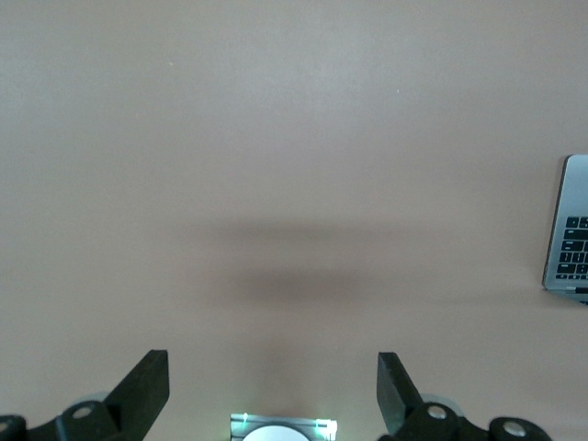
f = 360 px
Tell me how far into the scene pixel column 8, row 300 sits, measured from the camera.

609 mm

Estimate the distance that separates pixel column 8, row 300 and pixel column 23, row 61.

395 mm

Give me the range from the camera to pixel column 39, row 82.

522 mm

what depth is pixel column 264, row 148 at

530 mm

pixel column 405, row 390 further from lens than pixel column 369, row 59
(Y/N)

N

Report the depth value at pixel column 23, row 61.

516 mm

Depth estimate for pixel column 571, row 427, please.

615 mm

